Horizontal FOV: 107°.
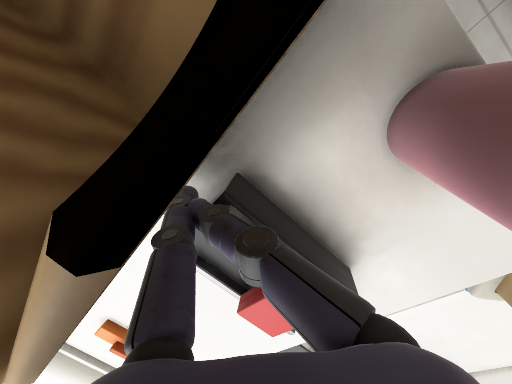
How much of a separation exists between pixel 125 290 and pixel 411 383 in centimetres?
33.0

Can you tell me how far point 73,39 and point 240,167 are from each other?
0.429 ft

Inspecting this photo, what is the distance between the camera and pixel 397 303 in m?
0.190

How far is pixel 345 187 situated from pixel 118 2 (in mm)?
182

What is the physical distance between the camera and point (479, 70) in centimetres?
7.8

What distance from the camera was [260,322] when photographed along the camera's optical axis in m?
0.139

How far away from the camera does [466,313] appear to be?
4.119 ft

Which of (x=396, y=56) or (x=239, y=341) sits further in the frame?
(x=239, y=341)

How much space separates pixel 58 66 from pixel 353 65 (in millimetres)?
167

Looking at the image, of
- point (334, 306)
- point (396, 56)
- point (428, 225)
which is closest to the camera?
point (334, 306)

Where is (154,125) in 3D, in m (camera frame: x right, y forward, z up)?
(-0.011, 0.020, 0.007)

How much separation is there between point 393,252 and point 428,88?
0.128 m

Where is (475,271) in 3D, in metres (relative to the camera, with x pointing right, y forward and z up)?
(0.184, 0.158, -0.067)

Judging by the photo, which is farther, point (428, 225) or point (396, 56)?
point (428, 225)

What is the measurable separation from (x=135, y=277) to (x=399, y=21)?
0.339 m

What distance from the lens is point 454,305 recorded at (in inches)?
48.83

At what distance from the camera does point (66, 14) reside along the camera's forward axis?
0.370ft

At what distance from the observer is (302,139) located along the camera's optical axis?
0.432 ft

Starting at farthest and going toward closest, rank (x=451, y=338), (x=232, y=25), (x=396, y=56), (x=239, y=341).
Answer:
(x=451, y=338) > (x=239, y=341) > (x=396, y=56) > (x=232, y=25)

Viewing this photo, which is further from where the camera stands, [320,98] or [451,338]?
[451,338]

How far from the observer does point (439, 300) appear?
3.814 feet

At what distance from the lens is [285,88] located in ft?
0.391

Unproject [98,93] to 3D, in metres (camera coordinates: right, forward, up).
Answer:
(-0.094, 0.113, 0.059)
